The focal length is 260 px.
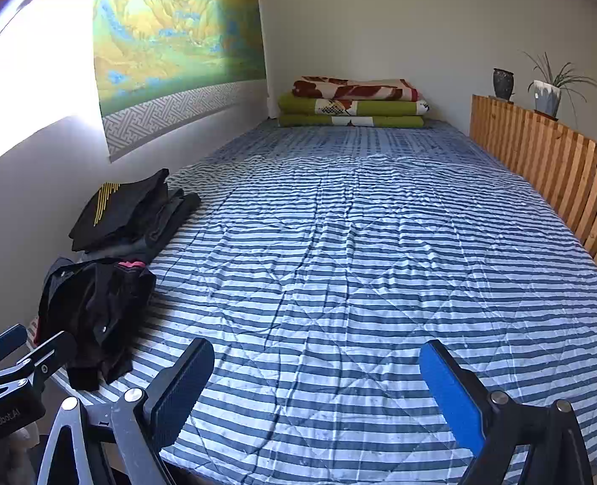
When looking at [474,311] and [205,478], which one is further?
[474,311]

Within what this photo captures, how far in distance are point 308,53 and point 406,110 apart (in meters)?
0.875

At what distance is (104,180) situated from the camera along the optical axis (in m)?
0.631

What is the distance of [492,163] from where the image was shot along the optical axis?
834 mm

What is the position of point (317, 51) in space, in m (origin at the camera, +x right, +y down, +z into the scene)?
(0.108, -1.383, 1.505)

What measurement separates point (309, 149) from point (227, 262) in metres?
0.717

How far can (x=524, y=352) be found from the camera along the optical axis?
0.228 meters

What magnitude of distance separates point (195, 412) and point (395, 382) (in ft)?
0.782

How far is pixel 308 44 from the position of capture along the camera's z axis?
1486 millimetres

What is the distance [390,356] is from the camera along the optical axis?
0.274 meters

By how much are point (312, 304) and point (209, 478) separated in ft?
0.875

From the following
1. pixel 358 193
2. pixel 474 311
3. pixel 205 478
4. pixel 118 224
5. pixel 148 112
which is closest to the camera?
pixel 205 478

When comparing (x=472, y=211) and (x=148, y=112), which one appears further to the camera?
(x=148, y=112)

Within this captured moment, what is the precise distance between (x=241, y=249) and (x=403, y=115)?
4.205 feet

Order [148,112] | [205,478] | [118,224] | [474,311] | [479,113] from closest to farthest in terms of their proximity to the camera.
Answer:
1. [205,478]
2. [474,311]
3. [118,224]
4. [148,112]
5. [479,113]

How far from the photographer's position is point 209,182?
0.834 metres

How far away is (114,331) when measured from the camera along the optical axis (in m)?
0.304

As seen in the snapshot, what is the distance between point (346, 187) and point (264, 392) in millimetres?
526

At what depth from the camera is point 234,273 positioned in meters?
0.439

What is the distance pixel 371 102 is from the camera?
128.6cm

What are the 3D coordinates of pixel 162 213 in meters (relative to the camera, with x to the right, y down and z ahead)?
(-0.336, -0.078, 0.584)

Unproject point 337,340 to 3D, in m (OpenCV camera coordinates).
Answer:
(0.049, 0.122, 0.307)

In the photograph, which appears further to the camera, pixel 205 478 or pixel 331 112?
pixel 331 112
